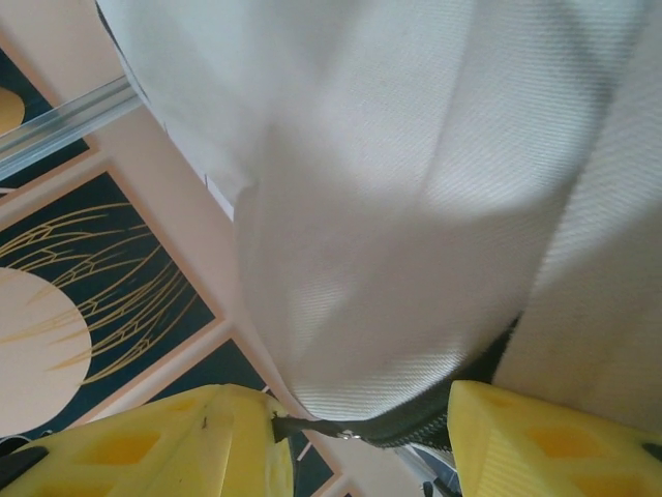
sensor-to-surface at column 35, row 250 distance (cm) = 65
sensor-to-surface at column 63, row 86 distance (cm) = 60
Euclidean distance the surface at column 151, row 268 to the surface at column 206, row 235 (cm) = 10
